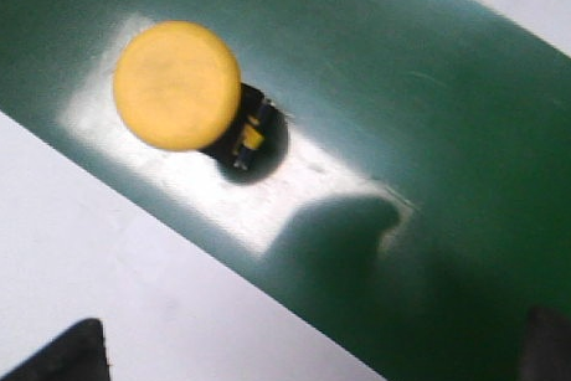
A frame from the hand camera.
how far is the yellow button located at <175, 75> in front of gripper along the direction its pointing Looks like 2.1in.
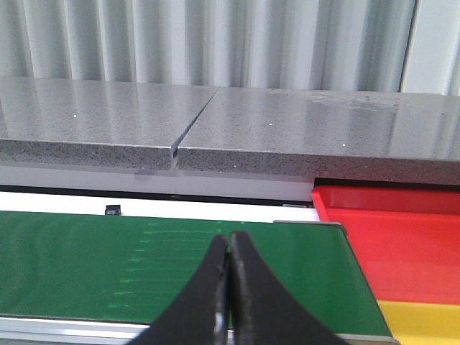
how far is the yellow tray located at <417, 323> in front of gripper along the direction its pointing Looks like 6.4in.
